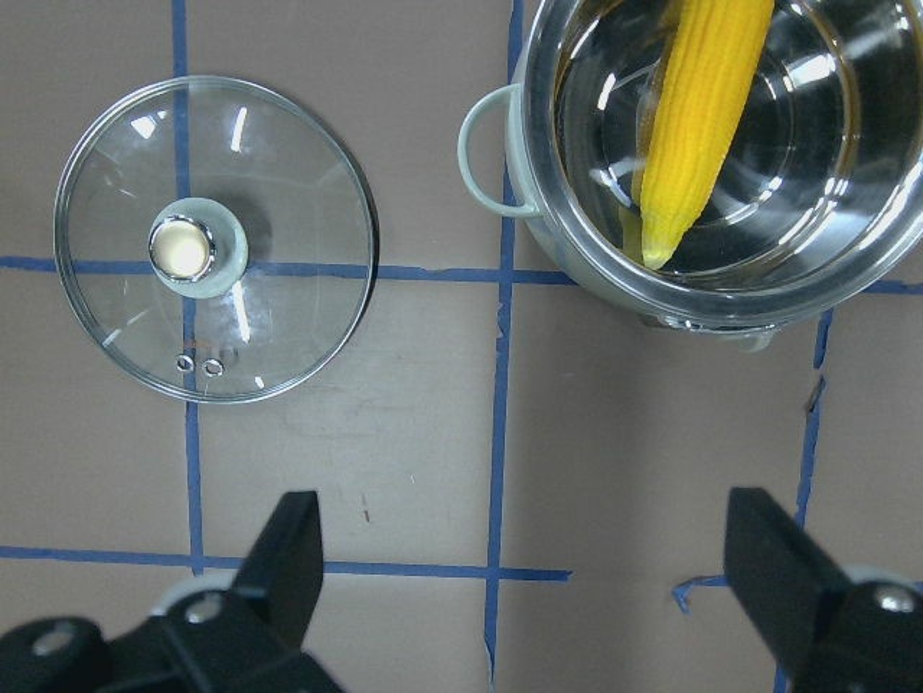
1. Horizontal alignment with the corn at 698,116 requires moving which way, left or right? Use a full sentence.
In this image, the corn at 698,116 sits on the gripper's right.
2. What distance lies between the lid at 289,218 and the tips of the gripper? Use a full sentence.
The distance separating the lid at 289,218 from the fingertips is 0.390 m.
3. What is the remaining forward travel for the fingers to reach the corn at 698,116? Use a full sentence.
Moving straight along its axis, the tool tip reaches the level of the corn at 698,116 after 0.270 m.
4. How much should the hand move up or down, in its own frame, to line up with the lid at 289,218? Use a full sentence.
The up/down offset of the lid at 289,218 from the tool axis, in the tool frame, is 0.059 m up.
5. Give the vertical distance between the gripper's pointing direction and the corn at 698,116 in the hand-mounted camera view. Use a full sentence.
In the tool frame, the up-or-down offset from the tool line to the corn at 698,116 is 0.120 m up.
